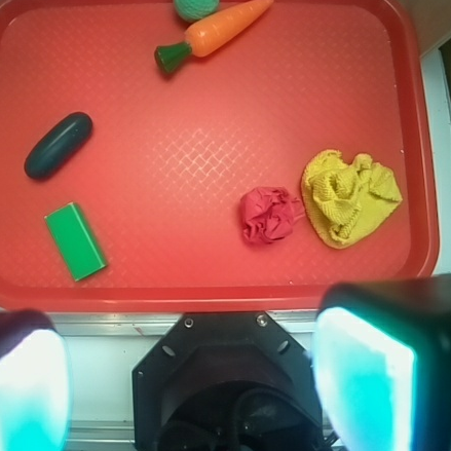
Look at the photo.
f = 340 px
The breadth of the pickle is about 0.028 meters.
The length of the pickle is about 0.074 meters.
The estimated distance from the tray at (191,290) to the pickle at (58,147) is 0.169 meters.
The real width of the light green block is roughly 0.032 meters.
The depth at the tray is 0.290 meters.
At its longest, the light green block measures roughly 0.064 meters.
